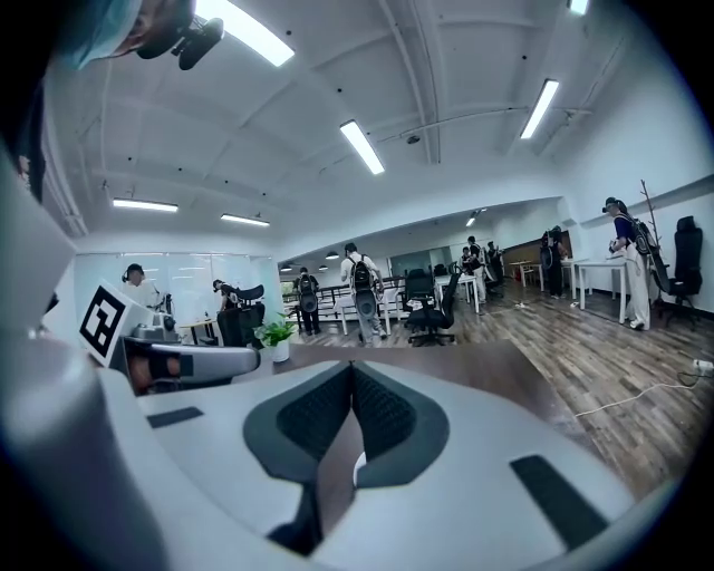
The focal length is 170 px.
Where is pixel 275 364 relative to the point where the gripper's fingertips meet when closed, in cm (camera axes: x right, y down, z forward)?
(-34.4, 30.9, 54.9)

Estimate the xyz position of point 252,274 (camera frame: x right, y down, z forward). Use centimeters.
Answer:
(-309.5, -19.8, 463.5)

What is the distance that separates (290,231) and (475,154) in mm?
5390

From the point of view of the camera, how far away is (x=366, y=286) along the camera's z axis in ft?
7.92

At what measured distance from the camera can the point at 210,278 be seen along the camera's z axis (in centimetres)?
347.1

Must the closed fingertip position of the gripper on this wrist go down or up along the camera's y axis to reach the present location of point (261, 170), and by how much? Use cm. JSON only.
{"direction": "up", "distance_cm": 241.0}

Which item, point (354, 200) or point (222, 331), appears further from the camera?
point (354, 200)

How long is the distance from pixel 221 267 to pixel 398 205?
15.626 ft

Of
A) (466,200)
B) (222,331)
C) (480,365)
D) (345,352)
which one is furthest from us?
(466,200)

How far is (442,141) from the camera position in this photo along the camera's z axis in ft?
7.99

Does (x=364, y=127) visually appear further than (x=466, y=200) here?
No

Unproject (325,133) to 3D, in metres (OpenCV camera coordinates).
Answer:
(-0.525, -2.591, 2.362)

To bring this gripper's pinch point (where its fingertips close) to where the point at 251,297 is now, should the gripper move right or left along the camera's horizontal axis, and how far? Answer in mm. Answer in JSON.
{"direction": "left", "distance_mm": 912}

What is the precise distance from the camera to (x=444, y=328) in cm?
190.2

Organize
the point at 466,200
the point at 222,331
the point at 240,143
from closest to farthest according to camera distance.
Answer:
the point at 222,331 < the point at 240,143 < the point at 466,200

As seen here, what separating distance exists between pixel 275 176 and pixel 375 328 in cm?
383.1

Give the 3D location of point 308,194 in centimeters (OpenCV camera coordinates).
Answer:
(-125.5, -233.2, 414.8)

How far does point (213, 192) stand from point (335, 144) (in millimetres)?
2944

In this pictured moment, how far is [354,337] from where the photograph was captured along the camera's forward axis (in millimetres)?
2997

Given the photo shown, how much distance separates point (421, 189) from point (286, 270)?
474.9 cm

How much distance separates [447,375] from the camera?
0.40m

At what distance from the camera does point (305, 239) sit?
190.15 inches

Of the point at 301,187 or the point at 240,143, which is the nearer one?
the point at 240,143

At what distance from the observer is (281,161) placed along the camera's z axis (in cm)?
283.3

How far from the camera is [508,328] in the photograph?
1.87 metres

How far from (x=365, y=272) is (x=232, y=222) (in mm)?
4438

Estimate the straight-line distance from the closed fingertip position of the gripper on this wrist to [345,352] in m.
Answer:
0.65
